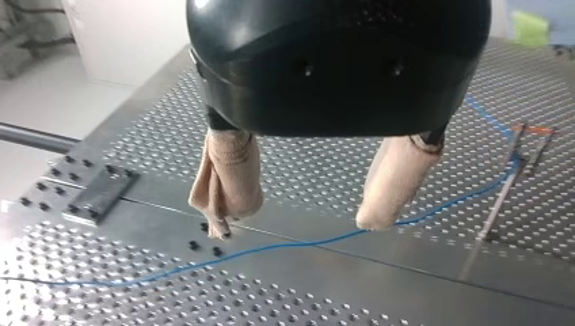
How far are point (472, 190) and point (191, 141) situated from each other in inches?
16.59

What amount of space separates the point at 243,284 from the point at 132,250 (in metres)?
0.143

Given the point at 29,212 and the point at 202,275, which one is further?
the point at 29,212

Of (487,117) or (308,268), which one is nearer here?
(308,268)

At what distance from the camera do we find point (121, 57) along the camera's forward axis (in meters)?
1.892

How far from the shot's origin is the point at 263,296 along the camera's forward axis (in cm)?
44.6

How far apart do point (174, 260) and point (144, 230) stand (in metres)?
0.063

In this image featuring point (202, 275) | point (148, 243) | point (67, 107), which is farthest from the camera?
point (67, 107)

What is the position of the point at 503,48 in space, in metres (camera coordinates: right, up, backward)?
(0.473, 0.285, -0.925)

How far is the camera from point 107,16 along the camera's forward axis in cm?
175.7

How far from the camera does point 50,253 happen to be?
484 millimetres

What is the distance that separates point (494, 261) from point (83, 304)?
0.462 metres

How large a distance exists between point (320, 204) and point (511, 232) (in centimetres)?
24.2

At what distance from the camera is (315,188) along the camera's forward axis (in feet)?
1.890

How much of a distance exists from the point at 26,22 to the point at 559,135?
7.825 feet

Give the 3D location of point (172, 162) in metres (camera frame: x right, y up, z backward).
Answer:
(-0.177, 0.020, -0.610)

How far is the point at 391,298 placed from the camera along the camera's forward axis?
44.7 centimetres

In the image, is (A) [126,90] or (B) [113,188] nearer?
(B) [113,188]

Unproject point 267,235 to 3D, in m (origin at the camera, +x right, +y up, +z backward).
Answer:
(-0.030, -0.074, -0.509)

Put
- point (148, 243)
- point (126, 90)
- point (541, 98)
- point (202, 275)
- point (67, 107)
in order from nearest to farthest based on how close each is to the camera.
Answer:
point (202, 275)
point (148, 243)
point (541, 98)
point (67, 107)
point (126, 90)

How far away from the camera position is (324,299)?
1.460ft

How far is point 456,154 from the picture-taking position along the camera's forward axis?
2.088 ft

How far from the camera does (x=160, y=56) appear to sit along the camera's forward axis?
1.844 meters
